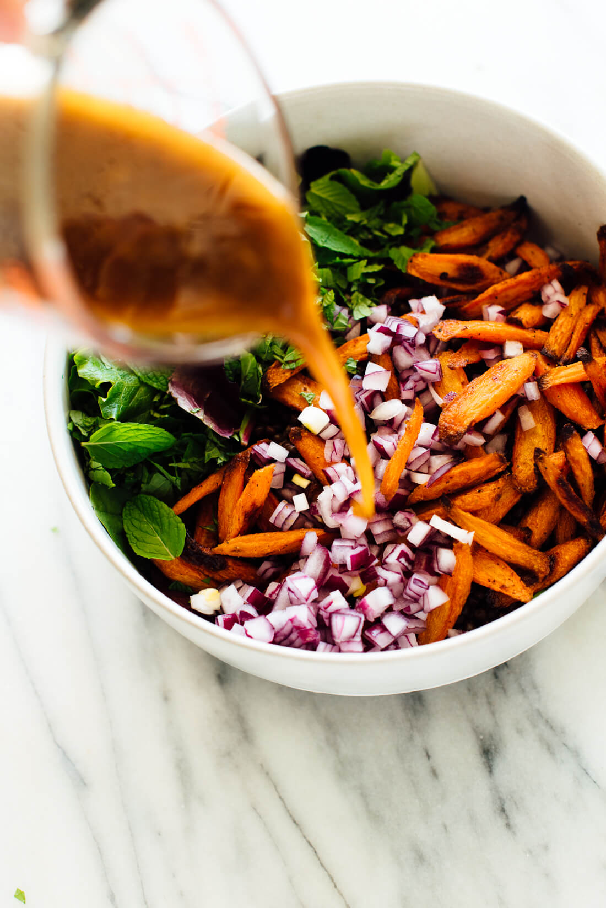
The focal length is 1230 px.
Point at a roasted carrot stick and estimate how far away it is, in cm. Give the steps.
Location: (401, 452)
Edge pixels: (385, 497), (420, 400)
Span in pixels = sqrt((420 - 385)**2 + (497 - 400)**2) = 103 px
Actual span ~ 4.7 cm
Depth = focal length * actual span / span in pixels = 1230 * 4.7 / 103 = 56.1 cm
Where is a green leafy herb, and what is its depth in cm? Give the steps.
Location: (126, 443)
Edge pixels: (82, 447), (173, 437)
Span in pixels = sqrt((173 - 82)**2 + (447 - 437)**2) = 92 px
Actual span ~ 4.1 cm
Depth = focal length * actual span / span in pixels = 1230 * 4.1 / 92 = 54.8 cm
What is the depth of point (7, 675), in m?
0.622
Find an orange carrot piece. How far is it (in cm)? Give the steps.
Location: (269, 543)
Edge pixels: (212, 550), (334, 535)
Span in pixels = sqrt((334 - 212)**2 + (550 - 535)**2) = 123 px
Actual span ~ 5.5 cm
Depth = focal length * actual span / span in pixels = 1230 * 5.5 / 123 = 55.0 cm
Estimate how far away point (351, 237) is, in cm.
62.0
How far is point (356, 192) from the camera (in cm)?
63.0
